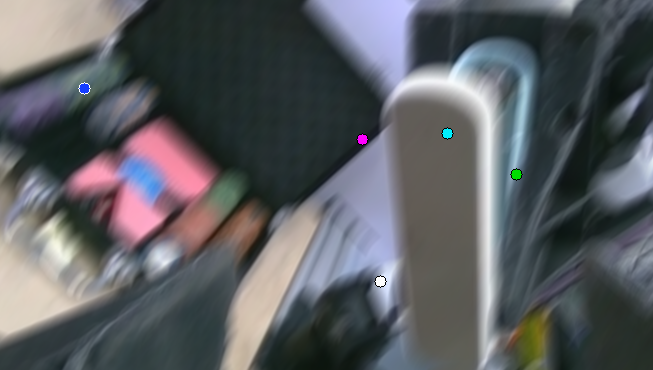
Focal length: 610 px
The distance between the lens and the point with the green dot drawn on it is 0.21 m.
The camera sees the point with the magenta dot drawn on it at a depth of 0.79 m.
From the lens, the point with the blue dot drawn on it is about 0.68 m away.
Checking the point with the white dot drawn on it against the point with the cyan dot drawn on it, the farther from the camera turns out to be the point with the white dot drawn on it.
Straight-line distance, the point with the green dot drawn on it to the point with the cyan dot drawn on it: 0.07 m.
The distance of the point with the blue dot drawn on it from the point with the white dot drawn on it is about 0.37 m.
